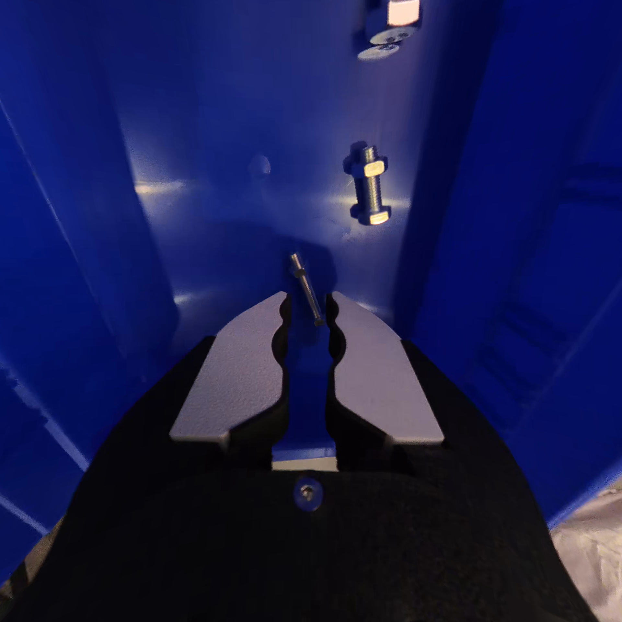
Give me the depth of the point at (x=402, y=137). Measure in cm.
11.3 centimeters
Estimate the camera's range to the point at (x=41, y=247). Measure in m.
0.111 meters
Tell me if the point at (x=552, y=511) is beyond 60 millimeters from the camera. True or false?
true
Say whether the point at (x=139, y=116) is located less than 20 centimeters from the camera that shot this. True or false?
true
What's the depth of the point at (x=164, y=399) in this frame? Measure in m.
0.071 meters
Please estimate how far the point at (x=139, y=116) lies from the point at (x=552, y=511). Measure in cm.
21.4 centimeters
